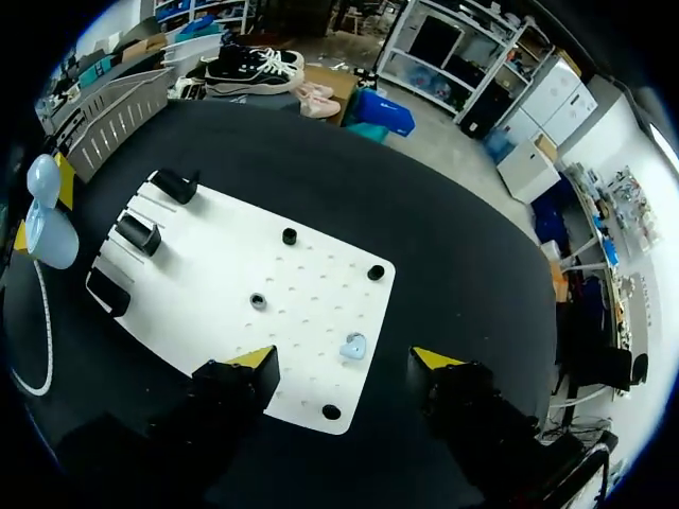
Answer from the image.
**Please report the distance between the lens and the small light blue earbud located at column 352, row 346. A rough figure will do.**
14 centimeters

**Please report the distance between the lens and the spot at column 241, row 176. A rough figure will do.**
21 centimeters

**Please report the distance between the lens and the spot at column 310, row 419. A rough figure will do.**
14 centimeters

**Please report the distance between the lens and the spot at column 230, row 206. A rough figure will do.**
19 centimeters

